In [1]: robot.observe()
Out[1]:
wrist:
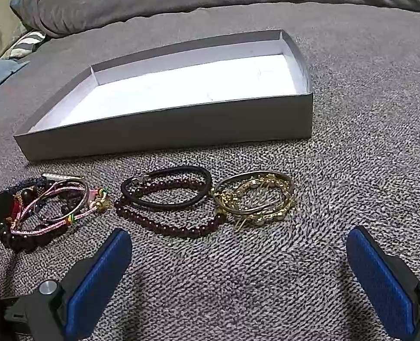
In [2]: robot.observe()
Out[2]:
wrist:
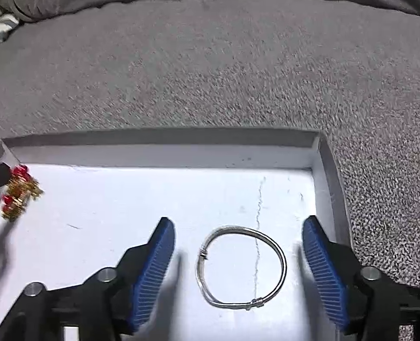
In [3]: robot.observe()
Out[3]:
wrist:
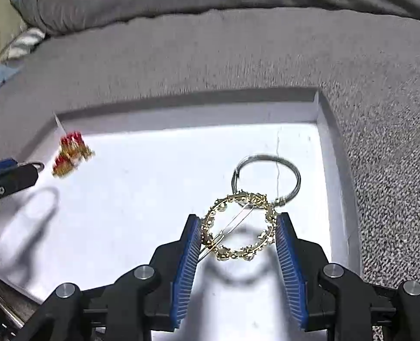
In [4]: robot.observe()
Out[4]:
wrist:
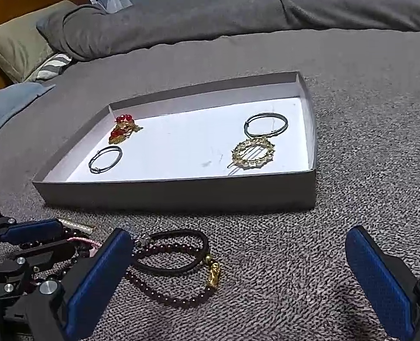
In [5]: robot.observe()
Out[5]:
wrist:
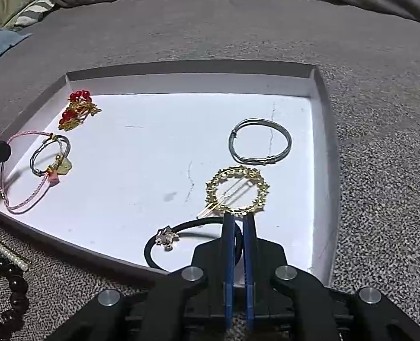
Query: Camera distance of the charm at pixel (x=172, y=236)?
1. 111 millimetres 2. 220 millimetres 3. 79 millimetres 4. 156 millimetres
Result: 4
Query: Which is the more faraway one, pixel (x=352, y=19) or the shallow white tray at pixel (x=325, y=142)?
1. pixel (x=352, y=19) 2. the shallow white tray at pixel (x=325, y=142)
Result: 1
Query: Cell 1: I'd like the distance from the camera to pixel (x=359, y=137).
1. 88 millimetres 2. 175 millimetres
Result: 2
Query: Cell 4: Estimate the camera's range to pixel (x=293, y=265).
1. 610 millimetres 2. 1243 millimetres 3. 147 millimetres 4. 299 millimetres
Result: 3
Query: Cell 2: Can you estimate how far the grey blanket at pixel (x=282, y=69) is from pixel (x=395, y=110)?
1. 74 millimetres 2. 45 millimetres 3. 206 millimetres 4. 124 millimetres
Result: 4
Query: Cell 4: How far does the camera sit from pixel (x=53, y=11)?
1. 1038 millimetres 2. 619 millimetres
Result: 1
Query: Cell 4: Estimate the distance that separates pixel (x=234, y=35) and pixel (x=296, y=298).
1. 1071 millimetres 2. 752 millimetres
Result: 2
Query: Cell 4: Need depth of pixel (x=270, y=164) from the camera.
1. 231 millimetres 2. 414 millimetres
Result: 1
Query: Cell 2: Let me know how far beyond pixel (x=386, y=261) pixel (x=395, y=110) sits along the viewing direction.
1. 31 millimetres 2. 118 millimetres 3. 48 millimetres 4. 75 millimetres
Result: 4
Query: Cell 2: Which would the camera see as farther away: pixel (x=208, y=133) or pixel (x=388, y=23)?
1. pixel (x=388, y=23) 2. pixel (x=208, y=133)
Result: 1
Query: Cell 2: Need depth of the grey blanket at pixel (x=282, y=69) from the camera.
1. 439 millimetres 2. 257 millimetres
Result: 2
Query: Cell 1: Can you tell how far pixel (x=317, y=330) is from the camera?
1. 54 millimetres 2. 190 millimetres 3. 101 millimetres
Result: 3
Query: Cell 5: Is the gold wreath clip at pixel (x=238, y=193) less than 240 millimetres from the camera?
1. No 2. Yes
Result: 2
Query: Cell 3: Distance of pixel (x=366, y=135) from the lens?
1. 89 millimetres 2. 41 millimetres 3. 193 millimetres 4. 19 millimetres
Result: 3
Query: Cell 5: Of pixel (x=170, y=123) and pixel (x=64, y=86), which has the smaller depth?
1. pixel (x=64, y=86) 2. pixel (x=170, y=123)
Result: 2
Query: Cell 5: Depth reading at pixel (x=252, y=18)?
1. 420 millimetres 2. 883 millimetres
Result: 1
